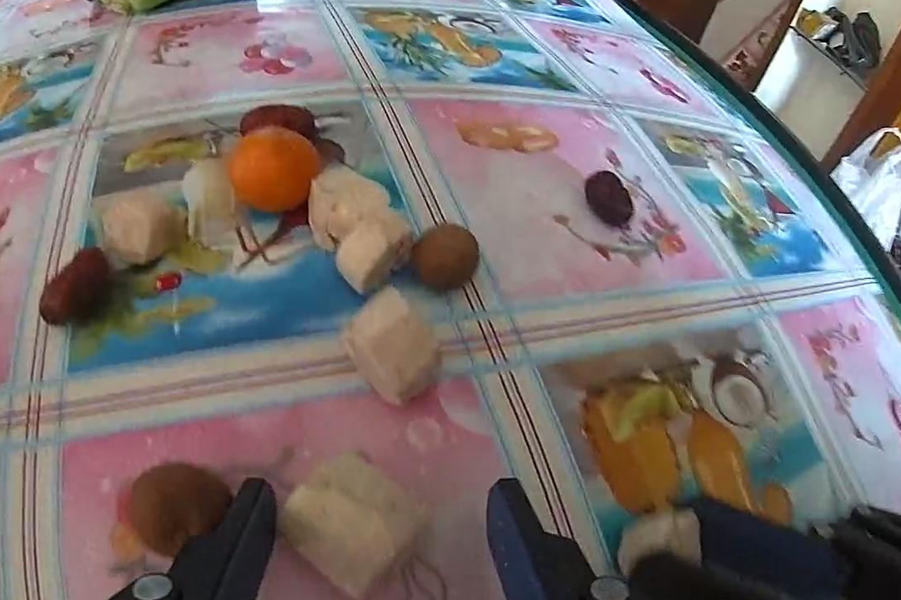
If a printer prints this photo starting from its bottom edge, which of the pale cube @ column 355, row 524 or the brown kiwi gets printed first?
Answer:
the pale cube
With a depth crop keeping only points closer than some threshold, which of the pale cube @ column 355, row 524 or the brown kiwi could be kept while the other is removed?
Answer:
the pale cube
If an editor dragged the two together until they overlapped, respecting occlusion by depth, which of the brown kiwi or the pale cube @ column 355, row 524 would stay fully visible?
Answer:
the pale cube
